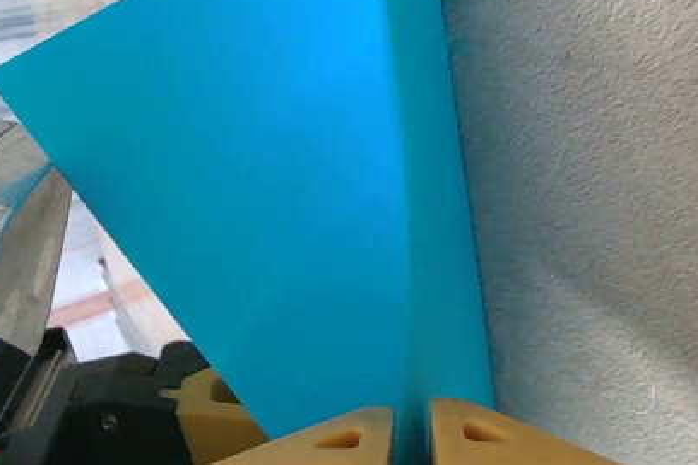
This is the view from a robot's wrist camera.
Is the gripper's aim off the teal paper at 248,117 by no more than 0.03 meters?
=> no
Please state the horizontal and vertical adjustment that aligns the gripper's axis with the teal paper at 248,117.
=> Left by 2.2 centimeters, then up by 4.1 centimeters.
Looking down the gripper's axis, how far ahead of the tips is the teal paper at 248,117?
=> Approx. 1.4 centimeters.
